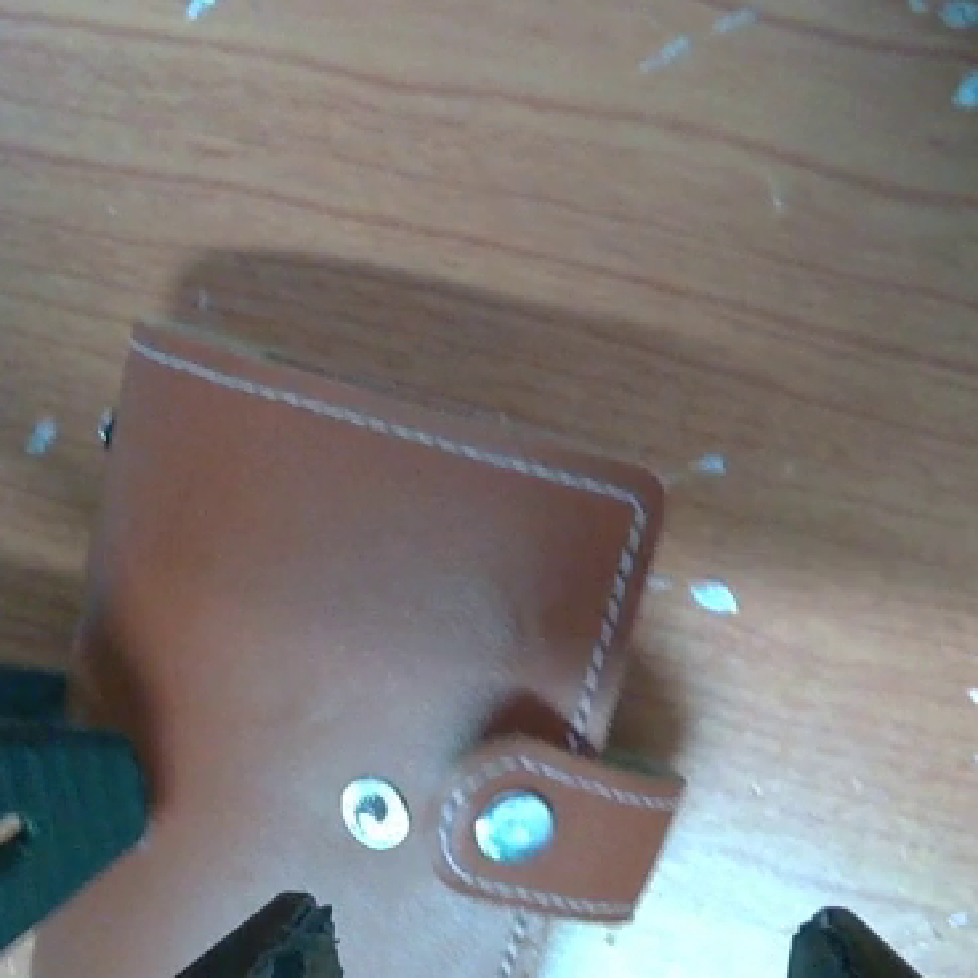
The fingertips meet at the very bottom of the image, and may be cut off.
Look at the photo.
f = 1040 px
(1) The brown card holder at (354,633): lateral and vertical shift needed to align the TCP (inches)? Roughly is fine.
Solution: left: 1, then up: 0
(2) How far ahead of the fingertips, along the approach axis, is the silver stud at (514,833) (inches)? Roughly is fine. Just the number.
Solution: 1
(3) Would the tool's pointing direction hit within 1 inch of the silver stud at (514,833)? (yes/no)
Solution: Yes.
(4) Would a 4 inches advance of the TCP along its approach vector fall short of the brown card holder? (yes/no)
Solution: No.
